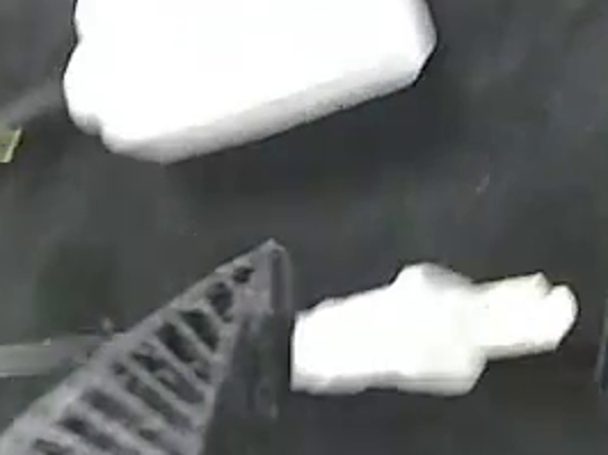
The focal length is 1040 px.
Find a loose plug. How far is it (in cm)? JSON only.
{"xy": [437, 330], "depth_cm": 14.8}
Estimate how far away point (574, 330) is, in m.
0.15
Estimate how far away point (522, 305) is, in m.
0.15
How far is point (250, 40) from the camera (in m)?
0.15
